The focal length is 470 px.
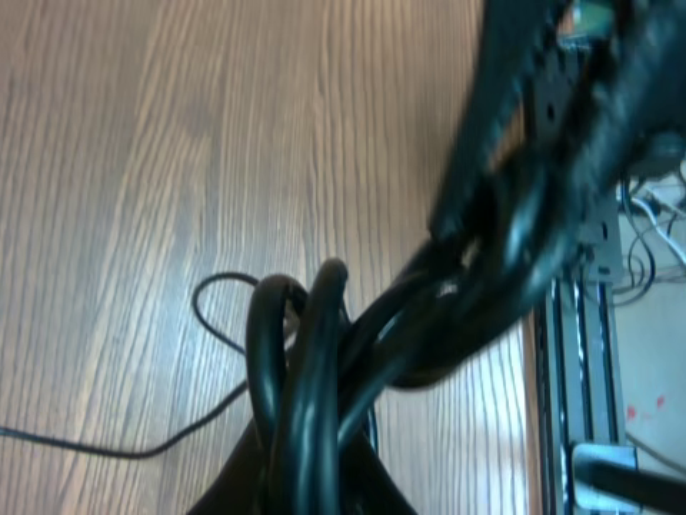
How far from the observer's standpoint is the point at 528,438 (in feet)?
1.261

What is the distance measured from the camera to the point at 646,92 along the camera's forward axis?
8.2 centimetres

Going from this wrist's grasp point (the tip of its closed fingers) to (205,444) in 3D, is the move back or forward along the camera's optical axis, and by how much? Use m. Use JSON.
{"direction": "forward", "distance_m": 0.257}

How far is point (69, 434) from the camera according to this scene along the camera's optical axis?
34.2 cm

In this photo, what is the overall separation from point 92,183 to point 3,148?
0.289ft

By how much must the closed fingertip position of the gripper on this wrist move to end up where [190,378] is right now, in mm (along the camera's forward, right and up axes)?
(268, -115, -62)

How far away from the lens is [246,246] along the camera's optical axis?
397mm

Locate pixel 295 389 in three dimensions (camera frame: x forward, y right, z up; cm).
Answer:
(6.9, -0.7, -2.0)

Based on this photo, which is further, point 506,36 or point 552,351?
point 552,351

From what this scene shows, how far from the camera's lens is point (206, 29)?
44.9cm

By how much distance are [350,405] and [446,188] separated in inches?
1.93

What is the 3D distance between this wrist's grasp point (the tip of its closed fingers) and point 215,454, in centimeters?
29.6

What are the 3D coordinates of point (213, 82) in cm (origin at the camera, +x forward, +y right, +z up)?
(43.5, -12.3, 16.7)

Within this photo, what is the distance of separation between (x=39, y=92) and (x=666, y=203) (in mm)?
1652

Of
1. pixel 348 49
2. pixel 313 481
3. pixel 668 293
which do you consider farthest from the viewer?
pixel 668 293

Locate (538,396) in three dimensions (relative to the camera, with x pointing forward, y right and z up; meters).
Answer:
(0.393, 0.161, -0.115)

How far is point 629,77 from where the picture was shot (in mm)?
82

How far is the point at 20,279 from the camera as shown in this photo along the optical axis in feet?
1.202

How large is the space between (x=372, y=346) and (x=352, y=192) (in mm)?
344

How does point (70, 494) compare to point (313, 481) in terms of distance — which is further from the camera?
point (70, 494)

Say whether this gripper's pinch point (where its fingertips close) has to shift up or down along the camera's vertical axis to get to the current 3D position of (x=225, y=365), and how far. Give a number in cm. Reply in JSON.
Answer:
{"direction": "down", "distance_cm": 5.3}

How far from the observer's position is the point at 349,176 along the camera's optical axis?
0.426m

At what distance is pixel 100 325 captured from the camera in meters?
0.365

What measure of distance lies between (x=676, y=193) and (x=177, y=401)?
1645mm

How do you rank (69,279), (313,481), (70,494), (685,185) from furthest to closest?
1. (685,185)
2. (69,279)
3. (70,494)
4. (313,481)

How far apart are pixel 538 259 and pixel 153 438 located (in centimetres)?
34.8

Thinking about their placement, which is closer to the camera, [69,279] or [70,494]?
[70,494]
